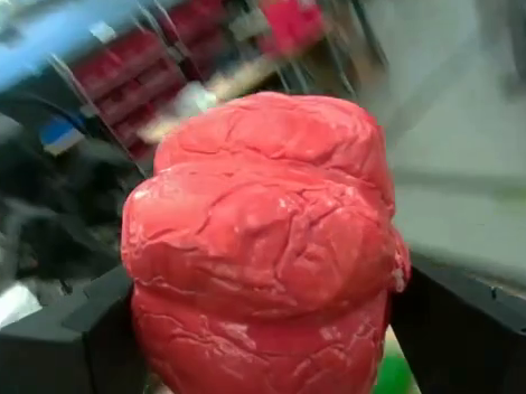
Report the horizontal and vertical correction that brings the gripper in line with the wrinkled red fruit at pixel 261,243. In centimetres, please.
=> 0.6 centimetres to the left, then 2.4 centimetres up
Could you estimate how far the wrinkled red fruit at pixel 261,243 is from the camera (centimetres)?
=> 6.7 centimetres
